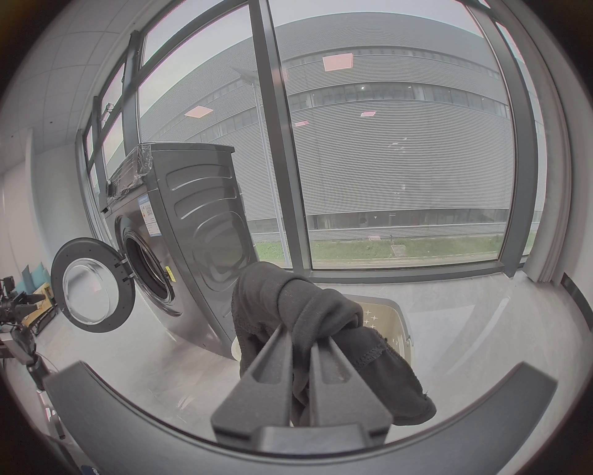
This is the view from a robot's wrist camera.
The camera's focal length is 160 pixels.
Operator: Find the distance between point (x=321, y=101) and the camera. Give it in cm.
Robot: 61.7
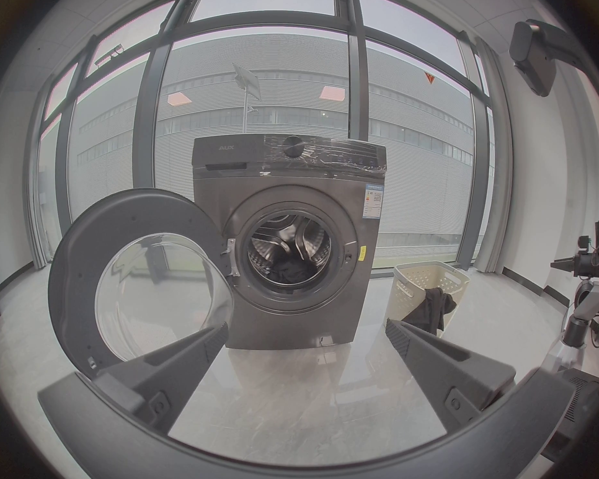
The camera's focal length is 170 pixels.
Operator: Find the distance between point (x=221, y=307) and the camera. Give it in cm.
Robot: 37.3
